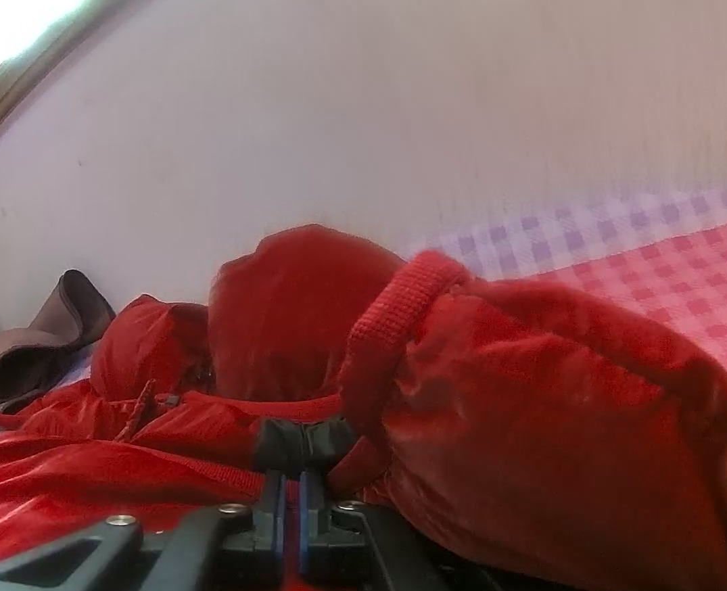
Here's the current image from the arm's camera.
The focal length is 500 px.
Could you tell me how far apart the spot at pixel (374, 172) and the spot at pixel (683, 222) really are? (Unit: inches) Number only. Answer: 9.5
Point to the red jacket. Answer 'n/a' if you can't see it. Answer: (540, 401)
